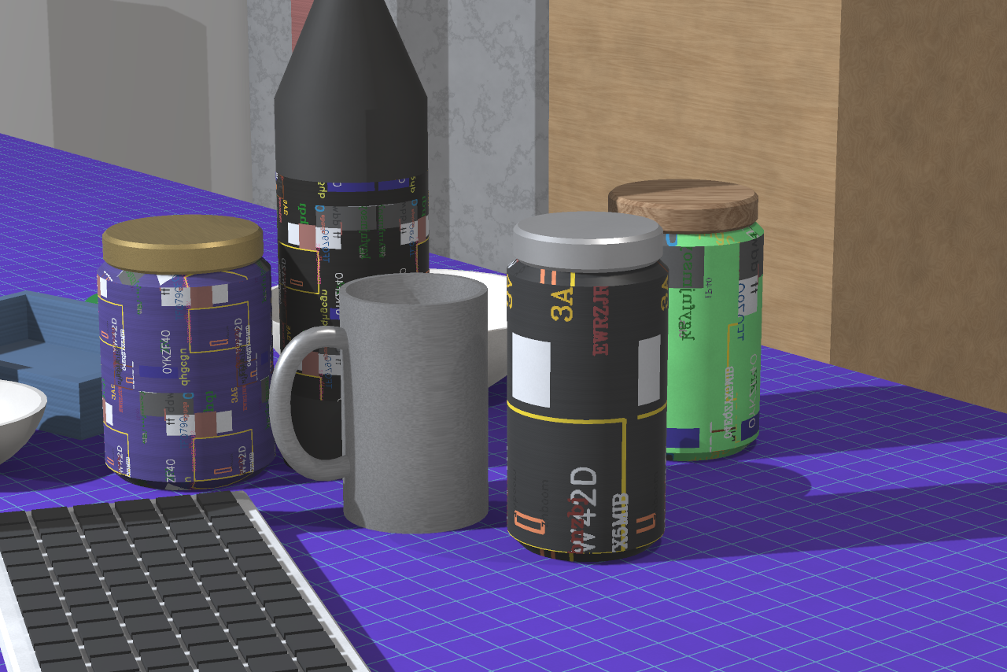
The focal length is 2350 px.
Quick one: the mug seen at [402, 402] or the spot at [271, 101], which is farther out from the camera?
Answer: the spot at [271, 101]
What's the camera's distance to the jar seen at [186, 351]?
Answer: ~113.6 cm
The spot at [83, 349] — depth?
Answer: ~141.6 cm
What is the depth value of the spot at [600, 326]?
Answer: ~102.4 cm
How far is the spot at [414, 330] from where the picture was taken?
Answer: ~107.0 cm
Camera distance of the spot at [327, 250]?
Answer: ~114.9 cm
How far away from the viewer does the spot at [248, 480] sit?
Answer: ~117.5 cm
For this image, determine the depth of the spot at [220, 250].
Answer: ~113.4 cm
